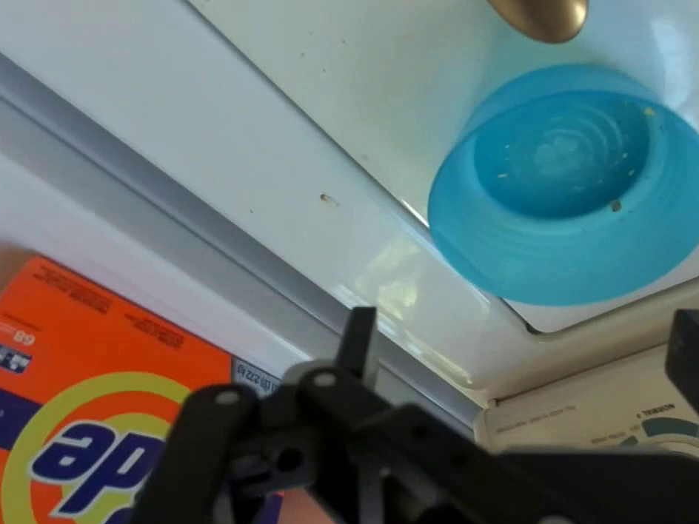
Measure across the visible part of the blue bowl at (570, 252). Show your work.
True span ≈ 11.9 cm
Opposite edges: (476, 126), (671, 269)
Span in pixels = sqrt((671 - 476)^2 + (269 - 126)^2) = 242 px
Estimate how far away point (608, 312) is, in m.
0.36
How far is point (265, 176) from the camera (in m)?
0.29
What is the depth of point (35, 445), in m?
0.30
